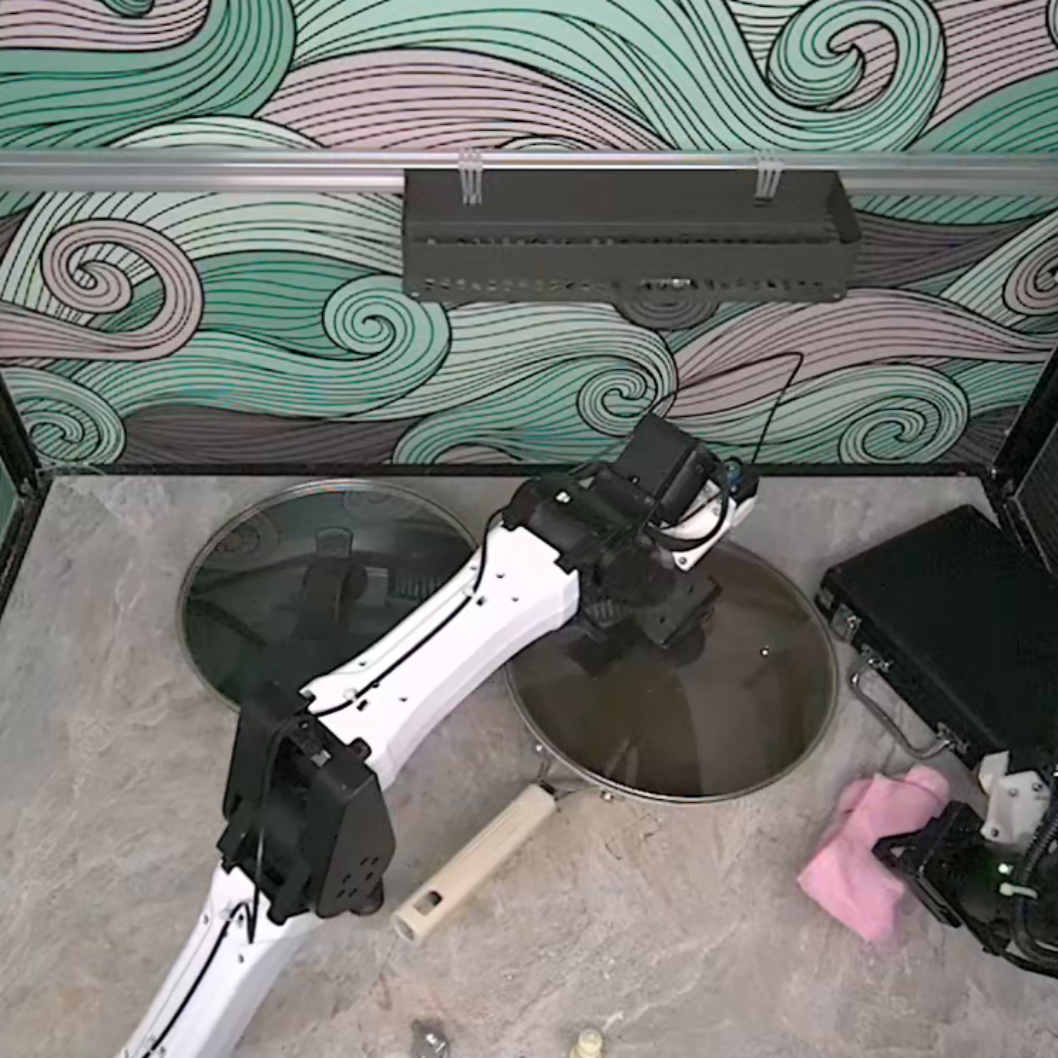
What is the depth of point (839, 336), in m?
1.139
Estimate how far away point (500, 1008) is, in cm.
84.3
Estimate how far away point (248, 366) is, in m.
1.179
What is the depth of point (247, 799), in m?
0.604
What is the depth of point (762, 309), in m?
1.114
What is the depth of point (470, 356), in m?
1.163
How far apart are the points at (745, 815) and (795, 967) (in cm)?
13.9
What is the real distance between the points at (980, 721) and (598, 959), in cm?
41.3
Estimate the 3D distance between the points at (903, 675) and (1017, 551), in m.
0.346
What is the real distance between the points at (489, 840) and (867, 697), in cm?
44.4
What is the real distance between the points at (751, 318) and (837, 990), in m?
0.677
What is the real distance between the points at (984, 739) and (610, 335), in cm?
55.8
